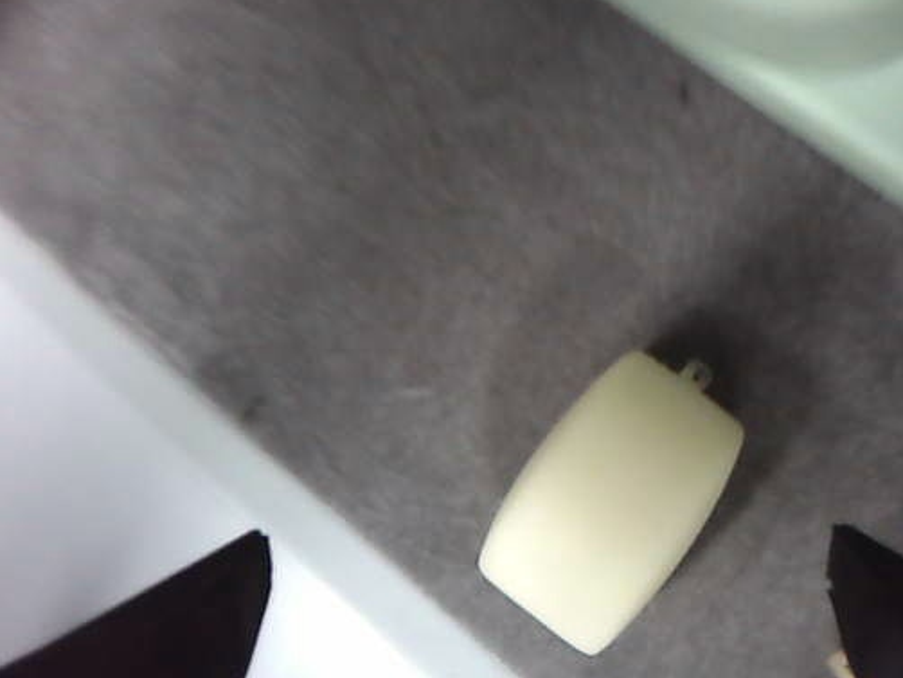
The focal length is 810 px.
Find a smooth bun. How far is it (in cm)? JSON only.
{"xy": [614, 499], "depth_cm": 16.1}
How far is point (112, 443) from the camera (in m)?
0.246
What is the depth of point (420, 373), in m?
0.216
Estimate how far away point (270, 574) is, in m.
0.125
